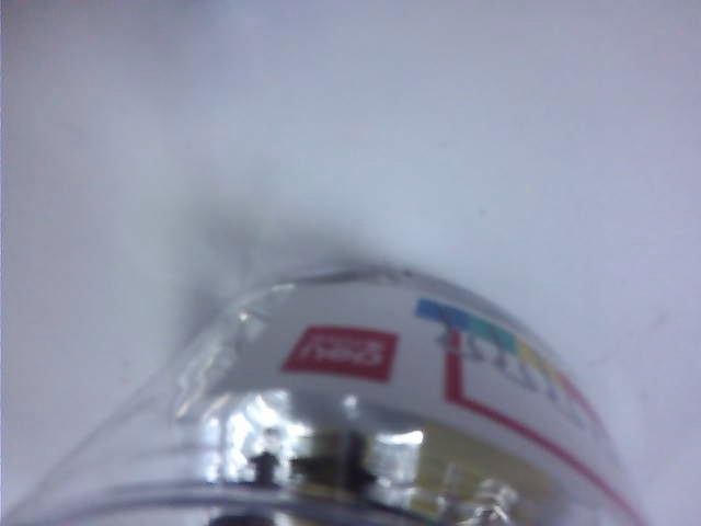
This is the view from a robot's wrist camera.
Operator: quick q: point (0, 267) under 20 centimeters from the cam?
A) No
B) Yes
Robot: B
